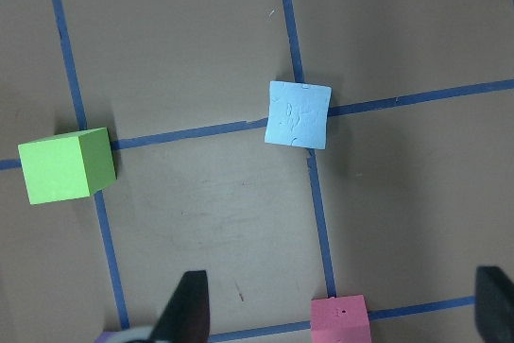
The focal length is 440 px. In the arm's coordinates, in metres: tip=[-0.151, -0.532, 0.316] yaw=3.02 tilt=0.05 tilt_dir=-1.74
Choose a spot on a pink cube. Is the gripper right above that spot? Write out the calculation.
Pink cube: pixel (338, 319)
Going straight down, the gripper lands at: (318, 155)
Offset right in the image ≈ 0.018 m
Offset up in the image ≈ -0.172 m
Image right, in the arm's axes = (cos(yaw), sin(yaw)) = (cos(3.02), sin(3.02)) = (-0.993, 0.121)
Image up, in the arm's axes = (-sin(yaw), cos(yaw)) = (-0.121, -0.993)
Move = offset right × image right + offset up × image up = 0.018 × (-0.993, 0.121) + (-0.172) × (-0.121, -0.993) = (0.003, 0.173) m
Target = tip + move = (-0.151, -0.532) + (0.003, 0.173) = (-0.148, -0.359) m
Distance to move = √(0.003² + 0.173²) = 0.173 m
Lined up (within 0.02 m)? 0.173 ≥ 0.02, so no
